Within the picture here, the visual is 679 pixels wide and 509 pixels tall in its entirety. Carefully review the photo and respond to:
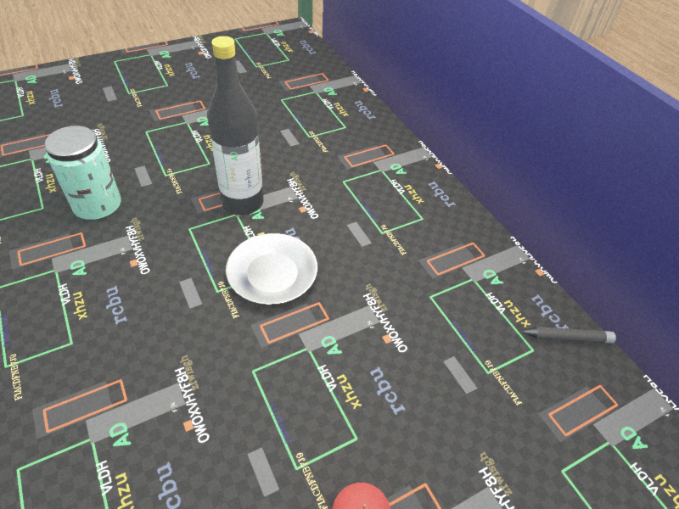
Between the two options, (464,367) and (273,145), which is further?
(273,145)

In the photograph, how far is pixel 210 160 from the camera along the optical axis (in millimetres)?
1005

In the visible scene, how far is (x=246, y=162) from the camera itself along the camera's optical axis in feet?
2.72

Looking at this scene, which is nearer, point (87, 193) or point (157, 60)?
point (87, 193)

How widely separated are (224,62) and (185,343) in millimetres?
402

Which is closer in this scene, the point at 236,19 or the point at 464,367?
the point at 464,367

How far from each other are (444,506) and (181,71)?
3.489 feet

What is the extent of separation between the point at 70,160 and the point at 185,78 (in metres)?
0.48

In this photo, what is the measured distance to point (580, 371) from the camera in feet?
2.45

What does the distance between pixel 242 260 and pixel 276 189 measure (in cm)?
18.7

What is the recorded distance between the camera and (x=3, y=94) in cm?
111.0

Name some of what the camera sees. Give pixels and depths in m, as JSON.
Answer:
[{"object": "jar", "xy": [82, 171], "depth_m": 0.806}, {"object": "plate", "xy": [272, 268], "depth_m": 0.834}, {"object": "marker", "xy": [571, 334], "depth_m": 0.767}, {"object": "bottle", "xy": [234, 136], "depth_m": 0.784}]

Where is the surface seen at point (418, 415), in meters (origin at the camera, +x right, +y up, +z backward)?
(0.105, -0.216, -0.690)

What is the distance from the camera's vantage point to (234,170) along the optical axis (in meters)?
0.83

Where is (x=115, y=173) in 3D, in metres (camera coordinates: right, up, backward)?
(-0.420, 0.152, -0.967)

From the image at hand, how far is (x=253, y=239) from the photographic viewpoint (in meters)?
0.85

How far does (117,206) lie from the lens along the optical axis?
89.9cm

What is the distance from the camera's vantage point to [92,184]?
831 mm
